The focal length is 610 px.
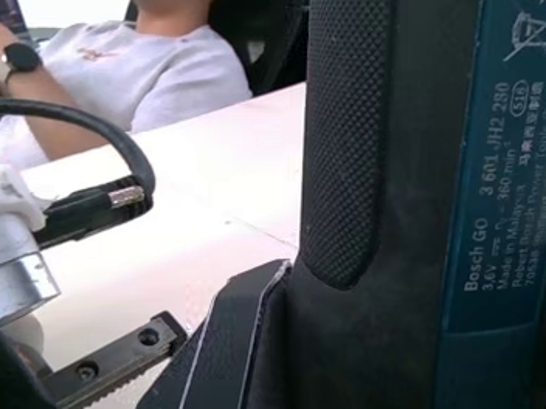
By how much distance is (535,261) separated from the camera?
0.066 metres

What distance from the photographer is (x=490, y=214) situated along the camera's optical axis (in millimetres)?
63

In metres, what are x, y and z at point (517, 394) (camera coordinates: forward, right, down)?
(0.071, 0.030, 0.024)

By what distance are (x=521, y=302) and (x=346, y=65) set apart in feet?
0.110

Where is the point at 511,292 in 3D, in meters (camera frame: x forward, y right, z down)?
(0.067, 0.027, 0.010)

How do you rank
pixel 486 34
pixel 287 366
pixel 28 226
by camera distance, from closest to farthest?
pixel 486 34, pixel 287 366, pixel 28 226

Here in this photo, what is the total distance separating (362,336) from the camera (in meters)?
0.071

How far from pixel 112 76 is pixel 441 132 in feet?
3.099

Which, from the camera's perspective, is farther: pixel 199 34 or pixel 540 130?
pixel 199 34

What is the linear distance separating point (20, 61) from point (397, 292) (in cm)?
89.8

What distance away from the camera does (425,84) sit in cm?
6.2

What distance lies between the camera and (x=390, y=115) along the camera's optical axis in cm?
6.4

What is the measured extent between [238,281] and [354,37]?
0.124 feet

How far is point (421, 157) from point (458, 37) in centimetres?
1.2

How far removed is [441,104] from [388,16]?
10mm

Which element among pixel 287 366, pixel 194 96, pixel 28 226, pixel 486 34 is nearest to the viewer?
pixel 486 34

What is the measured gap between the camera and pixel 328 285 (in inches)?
2.87

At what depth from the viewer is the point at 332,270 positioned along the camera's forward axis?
72 millimetres

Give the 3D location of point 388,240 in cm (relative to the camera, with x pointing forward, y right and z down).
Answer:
(6.6, 1.3, 0.4)

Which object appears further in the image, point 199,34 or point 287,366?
point 199,34

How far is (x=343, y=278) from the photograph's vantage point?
0.232 feet

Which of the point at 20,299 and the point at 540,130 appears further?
the point at 20,299

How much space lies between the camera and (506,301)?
67 mm
